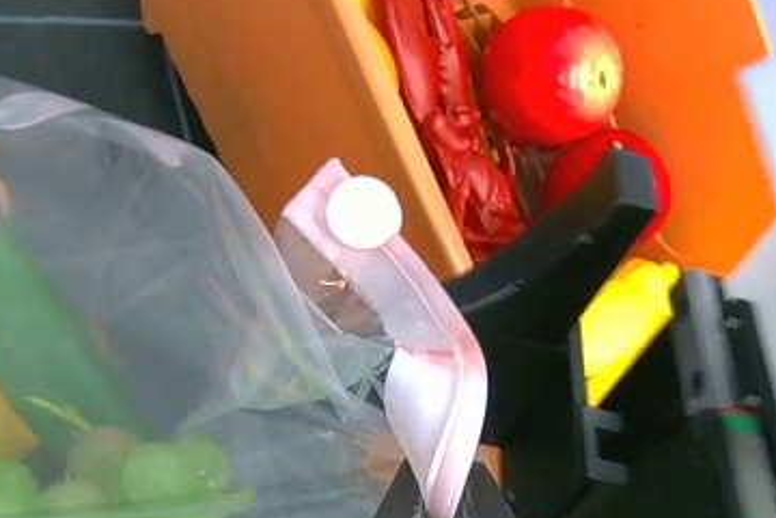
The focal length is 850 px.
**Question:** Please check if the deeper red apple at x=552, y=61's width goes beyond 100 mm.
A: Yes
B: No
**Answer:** B: No

